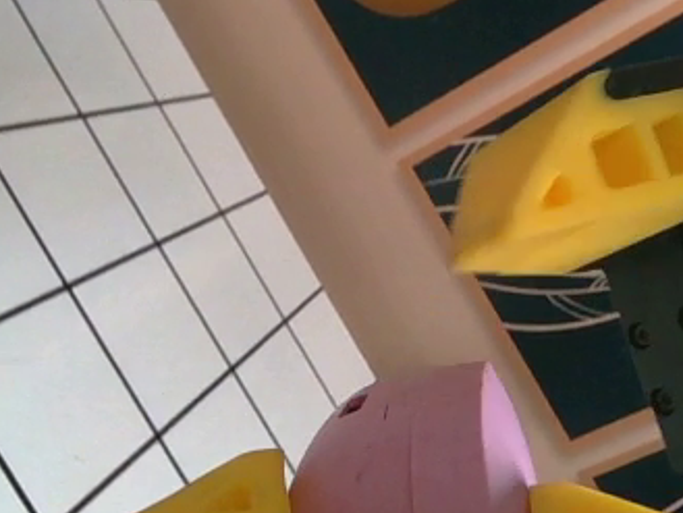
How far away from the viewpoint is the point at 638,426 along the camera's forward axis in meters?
0.776

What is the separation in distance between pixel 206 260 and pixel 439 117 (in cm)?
27.0

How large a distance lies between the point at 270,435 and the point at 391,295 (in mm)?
263

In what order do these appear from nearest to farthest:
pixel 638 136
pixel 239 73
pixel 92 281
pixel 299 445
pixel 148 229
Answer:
pixel 638 136
pixel 92 281
pixel 148 229
pixel 299 445
pixel 239 73

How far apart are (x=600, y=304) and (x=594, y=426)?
12.4 centimetres

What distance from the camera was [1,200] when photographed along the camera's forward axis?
464mm

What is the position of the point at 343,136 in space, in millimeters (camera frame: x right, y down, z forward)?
(3, -115, 781)

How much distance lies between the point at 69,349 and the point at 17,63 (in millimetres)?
196

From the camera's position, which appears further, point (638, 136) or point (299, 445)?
point (299, 445)

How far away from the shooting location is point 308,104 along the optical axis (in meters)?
0.782

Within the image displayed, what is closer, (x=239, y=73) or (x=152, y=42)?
(x=152, y=42)

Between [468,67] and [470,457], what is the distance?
2.243 ft

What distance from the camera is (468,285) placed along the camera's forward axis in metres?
0.786

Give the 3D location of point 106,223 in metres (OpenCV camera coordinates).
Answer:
(-0.149, -0.022, 0.535)

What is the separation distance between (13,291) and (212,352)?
6.24 inches

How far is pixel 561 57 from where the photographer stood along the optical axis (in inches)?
27.81

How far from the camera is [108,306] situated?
50.1 cm

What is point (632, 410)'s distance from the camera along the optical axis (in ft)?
2.537

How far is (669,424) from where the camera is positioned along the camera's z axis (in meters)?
0.191

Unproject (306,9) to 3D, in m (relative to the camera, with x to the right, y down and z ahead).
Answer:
(-0.032, -0.230, 0.759)

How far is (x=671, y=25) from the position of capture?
0.672 meters

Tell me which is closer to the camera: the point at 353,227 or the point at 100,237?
the point at 100,237

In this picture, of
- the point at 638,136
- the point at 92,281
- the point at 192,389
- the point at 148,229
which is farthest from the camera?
the point at 148,229
